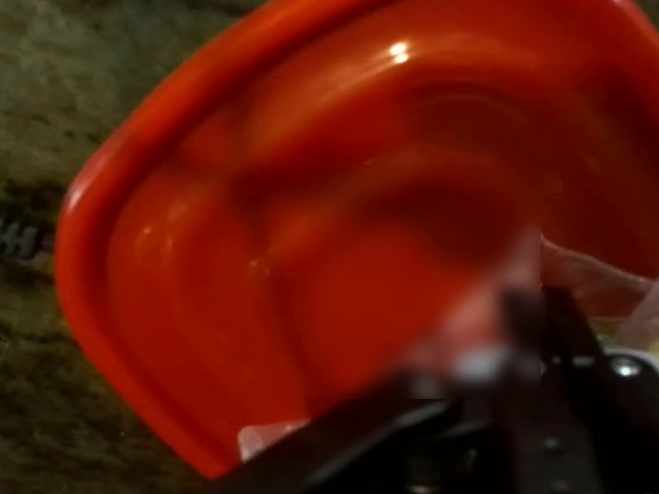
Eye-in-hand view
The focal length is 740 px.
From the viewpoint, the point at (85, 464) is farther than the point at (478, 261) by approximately 57 millimeters.
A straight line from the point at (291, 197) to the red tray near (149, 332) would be 52 millimeters long.
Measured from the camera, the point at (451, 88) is 154 millimeters away.
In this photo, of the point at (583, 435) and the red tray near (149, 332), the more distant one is the red tray near (149, 332).
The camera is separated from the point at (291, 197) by 171 millimeters.
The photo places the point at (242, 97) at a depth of 158 millimeters.
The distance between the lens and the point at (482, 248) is 173 millimeters.
